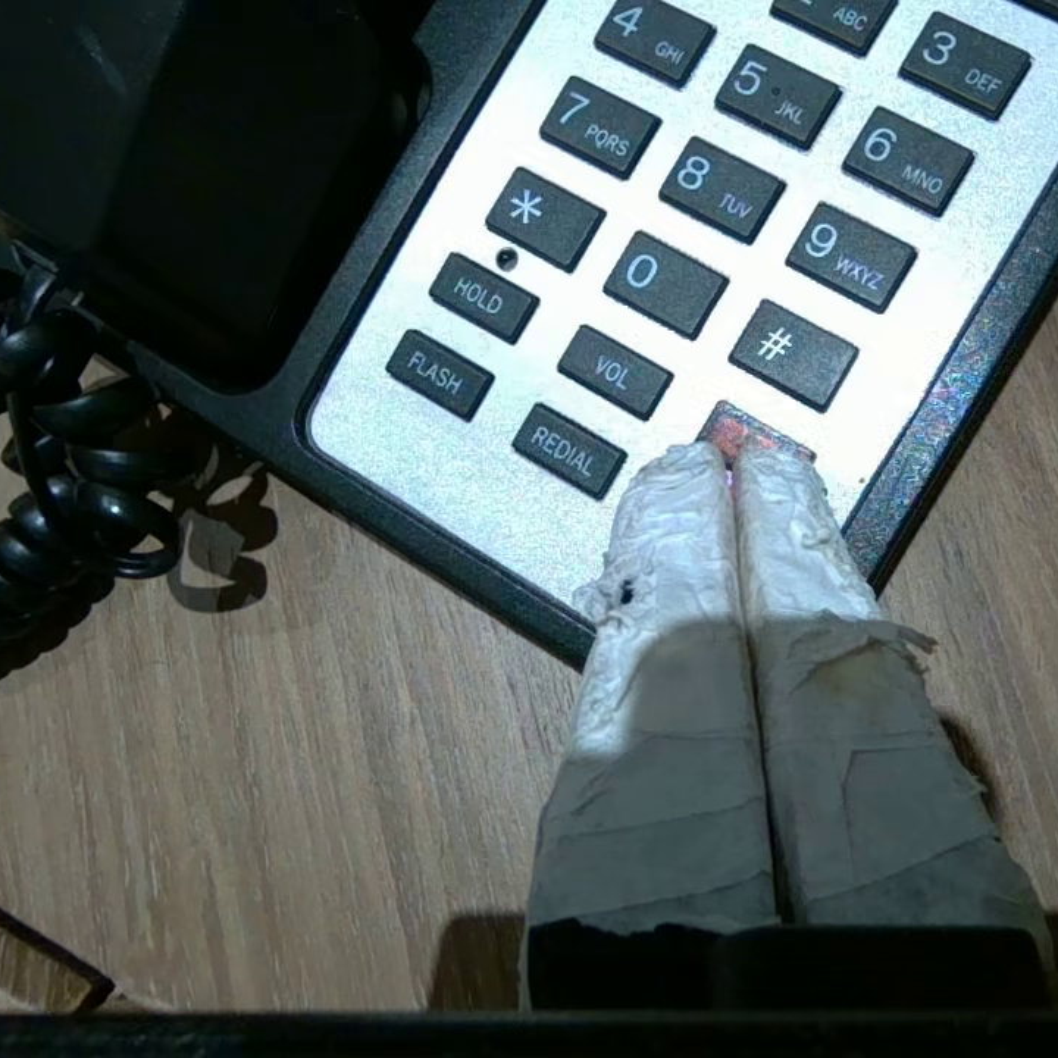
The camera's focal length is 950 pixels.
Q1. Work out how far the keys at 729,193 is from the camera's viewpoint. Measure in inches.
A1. Around 5.1 inches.

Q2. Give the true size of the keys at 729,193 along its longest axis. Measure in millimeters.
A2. Around 15 millimeters.

